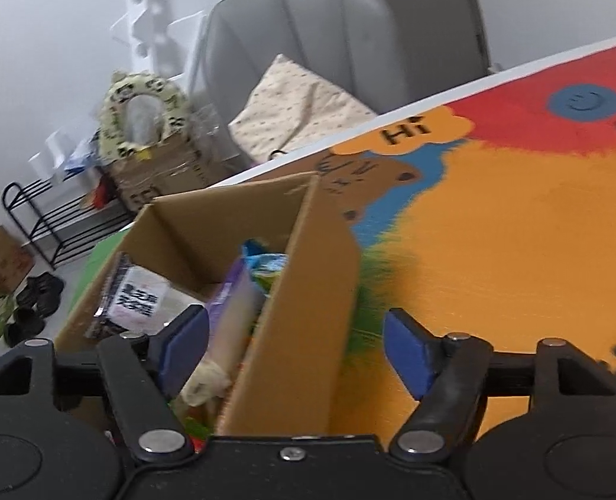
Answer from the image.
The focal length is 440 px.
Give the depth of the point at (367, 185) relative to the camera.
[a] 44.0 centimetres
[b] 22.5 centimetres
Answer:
[a] 44.0 centimetres
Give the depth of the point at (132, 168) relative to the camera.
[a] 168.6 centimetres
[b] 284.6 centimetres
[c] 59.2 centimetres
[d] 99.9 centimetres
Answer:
[a] 168.6 centimetres
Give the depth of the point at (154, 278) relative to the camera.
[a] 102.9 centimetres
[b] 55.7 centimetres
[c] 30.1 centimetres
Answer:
[c] 30.1 centimetres
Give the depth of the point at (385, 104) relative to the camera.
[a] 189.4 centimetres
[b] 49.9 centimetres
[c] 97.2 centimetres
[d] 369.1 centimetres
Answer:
[c] 97.2 centimetres
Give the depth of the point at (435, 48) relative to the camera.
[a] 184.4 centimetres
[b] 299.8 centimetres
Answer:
[a] 184.4 centimetres
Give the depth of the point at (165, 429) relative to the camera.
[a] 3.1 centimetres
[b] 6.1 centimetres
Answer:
[b] 6.1 centimetres
